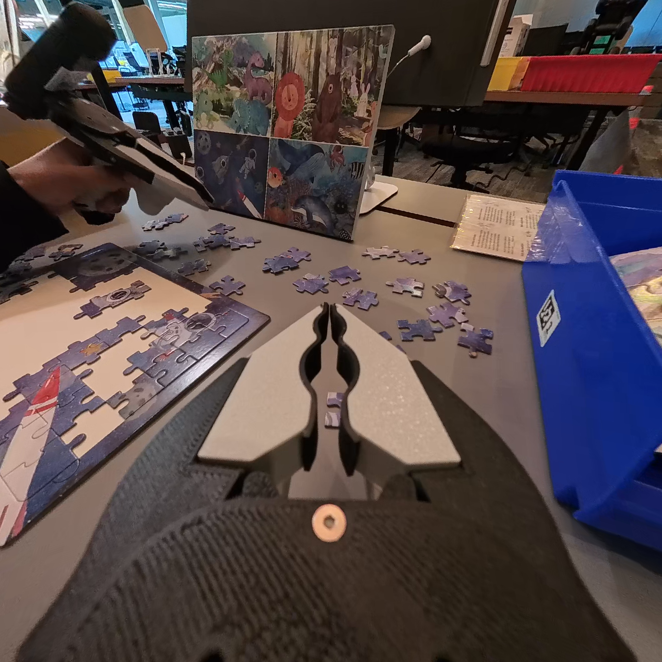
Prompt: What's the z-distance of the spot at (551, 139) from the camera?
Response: About 3452 mm

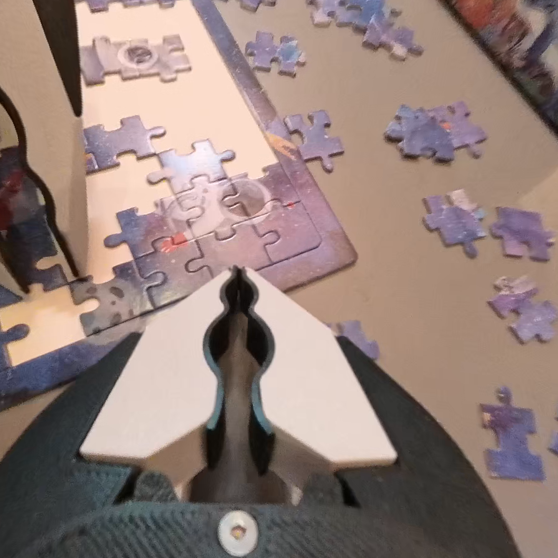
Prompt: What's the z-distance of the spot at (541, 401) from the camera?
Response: About 181 mm

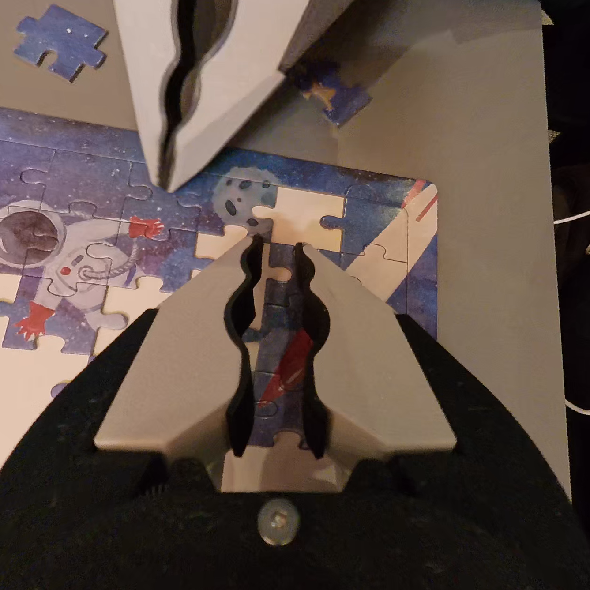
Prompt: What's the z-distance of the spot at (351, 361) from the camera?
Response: About 82 mm

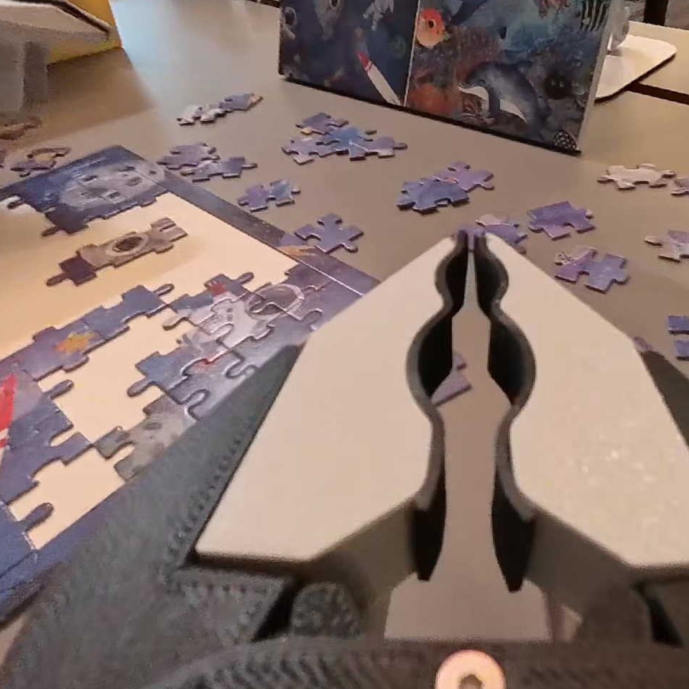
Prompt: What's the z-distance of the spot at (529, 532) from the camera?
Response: About 70 mm

